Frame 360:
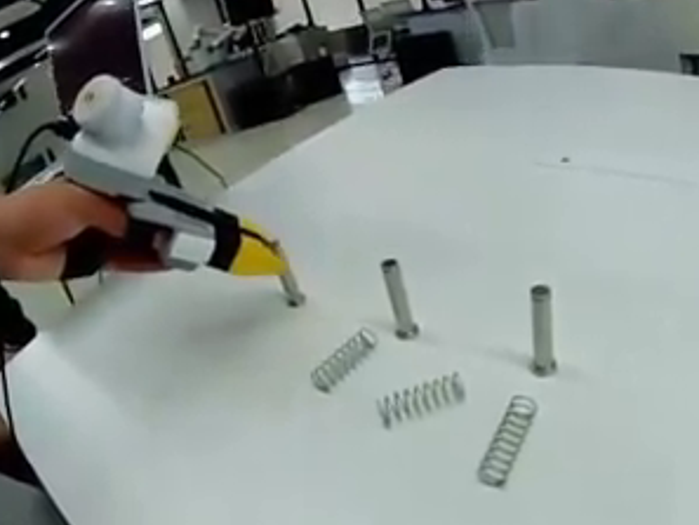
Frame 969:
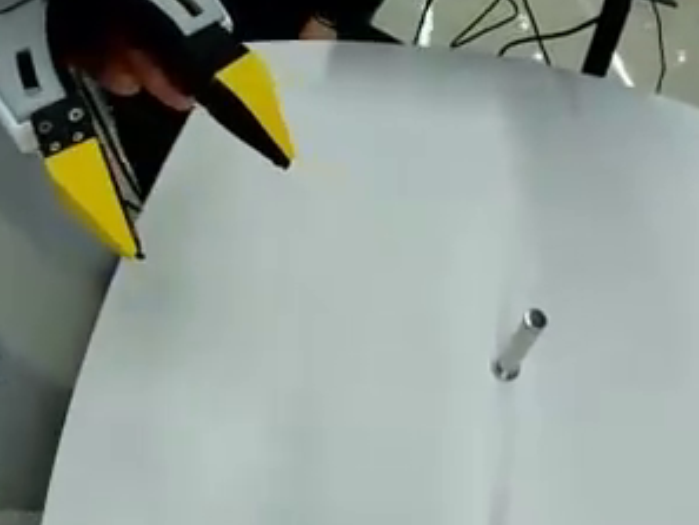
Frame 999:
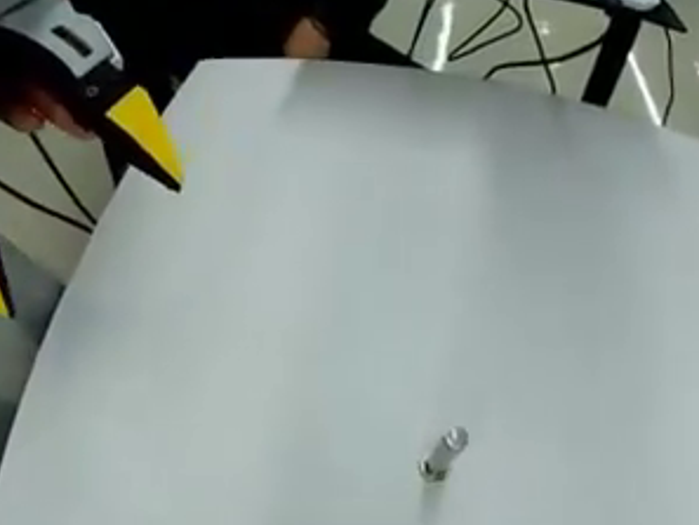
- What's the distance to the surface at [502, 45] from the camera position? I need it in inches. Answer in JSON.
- {"estimate_in": 70.1}
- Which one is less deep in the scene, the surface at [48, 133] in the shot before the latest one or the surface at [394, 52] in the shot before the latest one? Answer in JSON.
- {"estimate": "surface at [48, 133] in the shot before the latest one"}
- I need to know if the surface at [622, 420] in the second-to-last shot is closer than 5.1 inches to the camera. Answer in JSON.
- {"estimate": false}
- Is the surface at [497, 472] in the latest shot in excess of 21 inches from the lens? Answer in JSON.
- {"estimate": false}
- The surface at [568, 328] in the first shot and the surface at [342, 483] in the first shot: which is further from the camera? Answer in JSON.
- {"estimate": "surface at [568, 328] in the first shot"}
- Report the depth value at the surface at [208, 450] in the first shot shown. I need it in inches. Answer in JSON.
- {"estimate_in": 11.9}
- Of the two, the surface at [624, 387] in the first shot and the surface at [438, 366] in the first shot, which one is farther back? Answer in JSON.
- {"estimate": "surface at [438, 366] in the first shot"}
